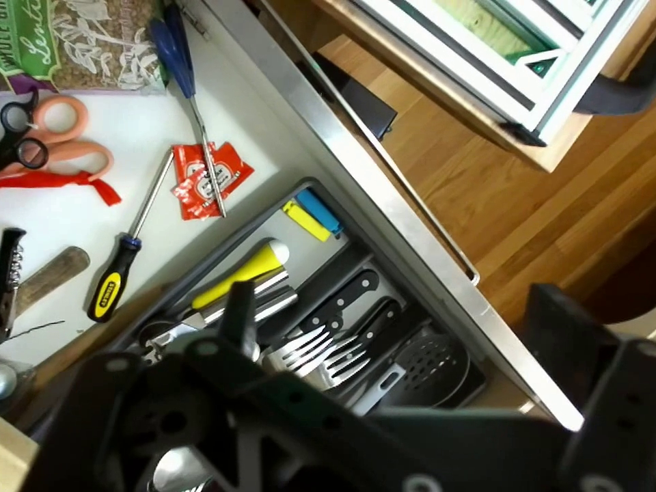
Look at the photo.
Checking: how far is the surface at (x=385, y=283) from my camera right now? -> approx. 0.563 m
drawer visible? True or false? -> true
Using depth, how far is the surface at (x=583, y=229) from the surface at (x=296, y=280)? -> approx. 1.283 m
